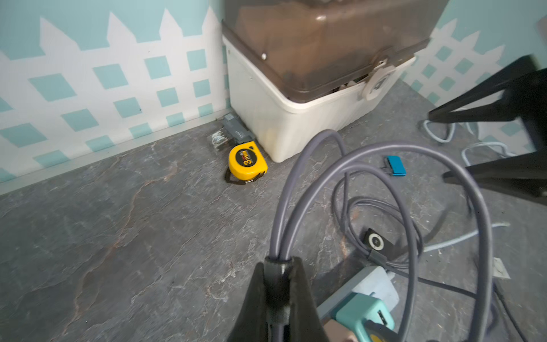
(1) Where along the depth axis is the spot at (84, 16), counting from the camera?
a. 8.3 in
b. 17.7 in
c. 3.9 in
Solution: a
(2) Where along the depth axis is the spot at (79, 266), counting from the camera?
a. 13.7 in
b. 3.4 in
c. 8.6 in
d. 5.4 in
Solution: c
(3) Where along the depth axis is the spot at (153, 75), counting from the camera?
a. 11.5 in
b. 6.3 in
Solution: a
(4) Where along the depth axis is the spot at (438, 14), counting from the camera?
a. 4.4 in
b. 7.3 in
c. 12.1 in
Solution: c
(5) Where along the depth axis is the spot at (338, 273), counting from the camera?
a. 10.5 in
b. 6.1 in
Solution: a
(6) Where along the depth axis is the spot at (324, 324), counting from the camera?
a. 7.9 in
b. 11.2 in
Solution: a
